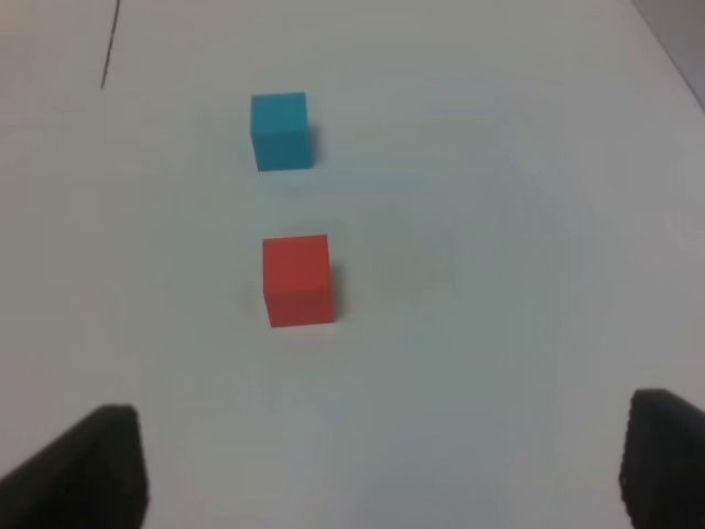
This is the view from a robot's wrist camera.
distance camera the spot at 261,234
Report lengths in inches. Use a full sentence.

From where the picture was taken, the spot at 261,234 is about 18.3 inches away.

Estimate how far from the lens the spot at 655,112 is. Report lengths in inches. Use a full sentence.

Looking through the camera, the spot at 655,112 is about 21.4 inches away.

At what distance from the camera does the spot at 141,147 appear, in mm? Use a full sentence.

The estimated depth of the spot at 141,147 from the camera is 519 millimetres.

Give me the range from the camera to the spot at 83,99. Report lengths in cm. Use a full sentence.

The spot at 83,99 has a depth from the camera of 55.5 centimetres.

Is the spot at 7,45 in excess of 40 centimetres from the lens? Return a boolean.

true

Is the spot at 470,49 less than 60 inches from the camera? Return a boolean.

true

